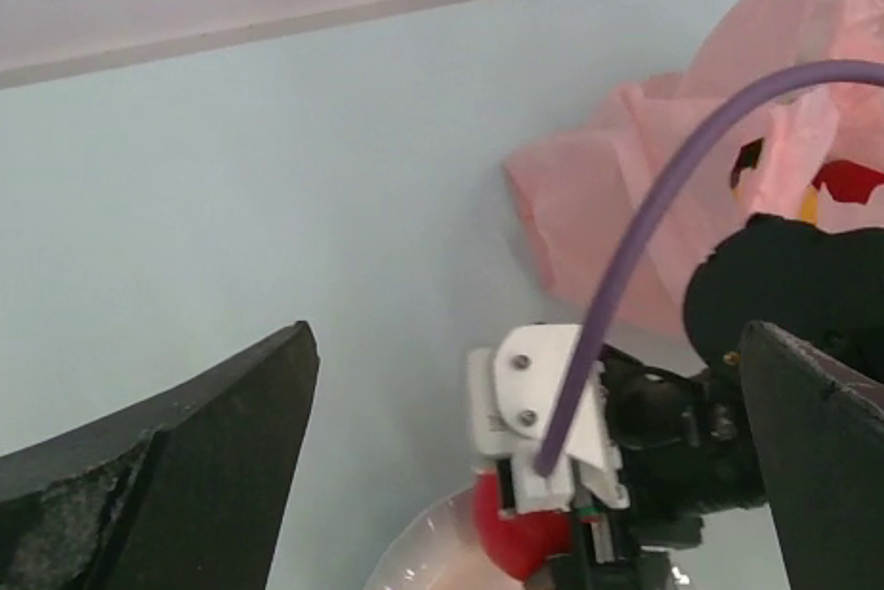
The pink plastic bag at (863, 180) lands on which side, left or right, if the image is flipped side-to-side?
(1) left
(2) right

(1) left

To push the pink plastic bag at (863, 180) off the farther of the photo's left and right edges, which side of it do I poke, right or left?
(1) right
(2) left

(1) right

